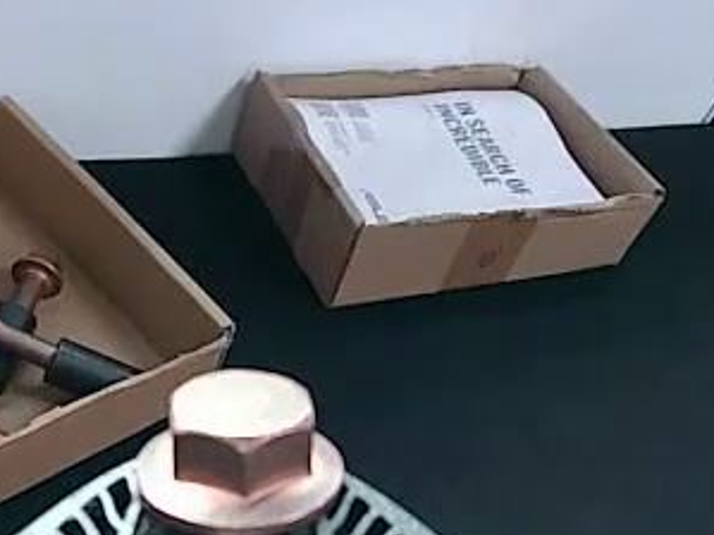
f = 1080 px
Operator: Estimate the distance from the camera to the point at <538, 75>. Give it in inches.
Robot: Roughly 23.7 inches.
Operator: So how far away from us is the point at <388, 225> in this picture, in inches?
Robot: Roughly 17.9 inches.
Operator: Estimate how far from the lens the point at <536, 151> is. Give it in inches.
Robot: Roughly 22.3 inches.
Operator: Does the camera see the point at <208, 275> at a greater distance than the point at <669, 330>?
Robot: No.
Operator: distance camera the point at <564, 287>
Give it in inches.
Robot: Roughly 21.8 inches.
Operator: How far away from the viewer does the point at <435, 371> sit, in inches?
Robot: Roughly 18.8 inches.
